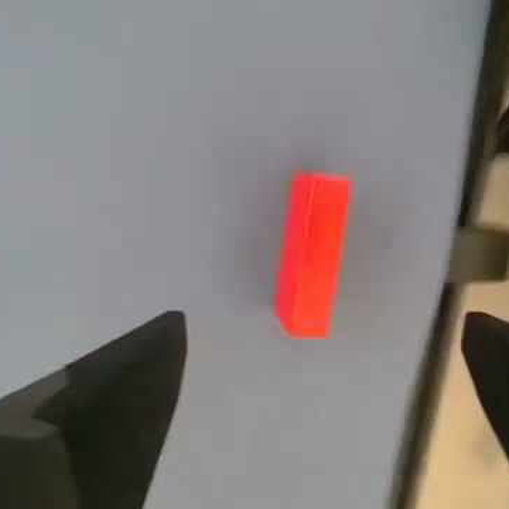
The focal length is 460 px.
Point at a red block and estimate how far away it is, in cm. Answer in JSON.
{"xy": [313, 255], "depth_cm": 17.6}
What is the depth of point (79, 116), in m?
0.169
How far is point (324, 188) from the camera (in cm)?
17.0
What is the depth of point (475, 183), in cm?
21.0
